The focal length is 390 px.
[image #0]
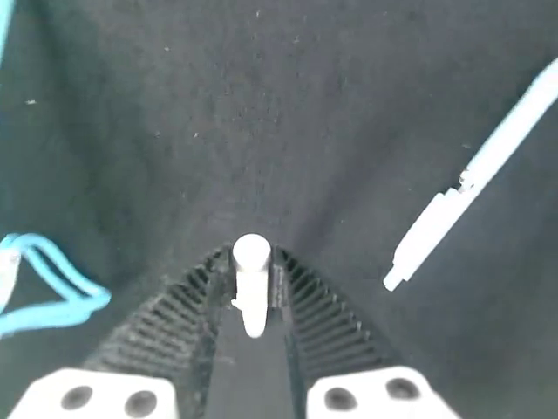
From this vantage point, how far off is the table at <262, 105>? around 202 mm
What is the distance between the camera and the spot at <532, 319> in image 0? around 238 mm
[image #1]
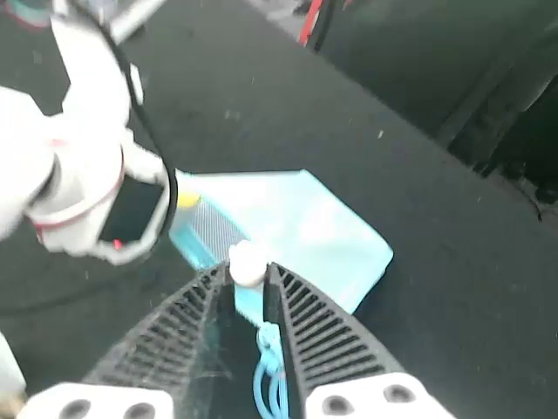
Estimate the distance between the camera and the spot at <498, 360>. around 346 mm
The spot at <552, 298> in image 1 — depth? around 396 mm
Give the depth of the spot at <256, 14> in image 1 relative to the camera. around 581 mm
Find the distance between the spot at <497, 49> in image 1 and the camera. around 753 mm
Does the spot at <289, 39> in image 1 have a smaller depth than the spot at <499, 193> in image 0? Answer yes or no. no
